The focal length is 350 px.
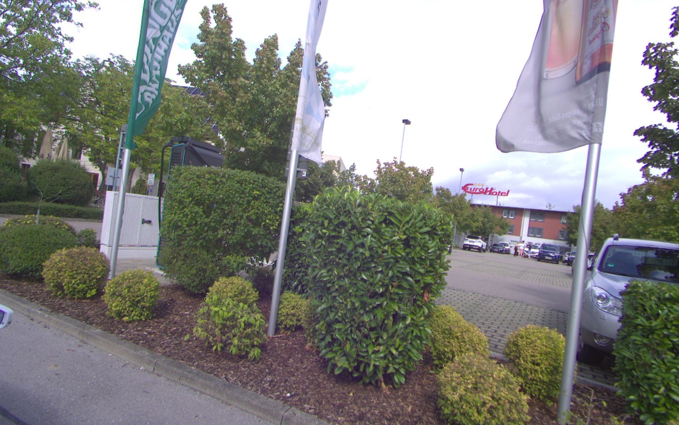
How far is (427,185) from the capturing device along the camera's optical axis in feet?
81.6

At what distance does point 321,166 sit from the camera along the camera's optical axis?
5.07 metres

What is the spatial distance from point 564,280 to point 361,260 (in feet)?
57.3

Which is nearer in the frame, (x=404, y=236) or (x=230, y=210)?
(x=404, y=236)

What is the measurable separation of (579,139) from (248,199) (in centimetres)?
355

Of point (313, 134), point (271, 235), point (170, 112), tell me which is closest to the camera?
point (313, 134)

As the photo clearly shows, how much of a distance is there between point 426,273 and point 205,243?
3089 millimetres

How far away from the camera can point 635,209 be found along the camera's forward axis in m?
15.9

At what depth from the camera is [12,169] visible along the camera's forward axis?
12879 mm

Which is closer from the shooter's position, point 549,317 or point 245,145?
point 549,317

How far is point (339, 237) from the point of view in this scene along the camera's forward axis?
2.60m

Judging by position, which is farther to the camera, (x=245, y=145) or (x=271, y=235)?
(x=245, y=145)

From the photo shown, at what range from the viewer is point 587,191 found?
298cm

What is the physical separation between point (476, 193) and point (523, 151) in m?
72.9

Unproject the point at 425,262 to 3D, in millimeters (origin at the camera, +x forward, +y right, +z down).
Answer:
(2597, 626, 288)

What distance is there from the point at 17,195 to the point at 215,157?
11.0 metres

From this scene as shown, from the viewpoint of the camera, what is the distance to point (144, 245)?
23.8ft

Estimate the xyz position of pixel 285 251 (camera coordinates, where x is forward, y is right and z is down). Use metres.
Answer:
(4.20, -0.67, 0.35)

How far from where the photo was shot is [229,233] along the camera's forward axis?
4523 mm

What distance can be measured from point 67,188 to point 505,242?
61289 mm

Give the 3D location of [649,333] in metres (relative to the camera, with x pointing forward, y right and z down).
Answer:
(2.83, 2.51, 0.87)

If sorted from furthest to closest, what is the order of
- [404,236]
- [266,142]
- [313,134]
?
1. [266,142]
2. [313,134]
3. [404,236]

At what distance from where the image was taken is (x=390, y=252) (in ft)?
8.32
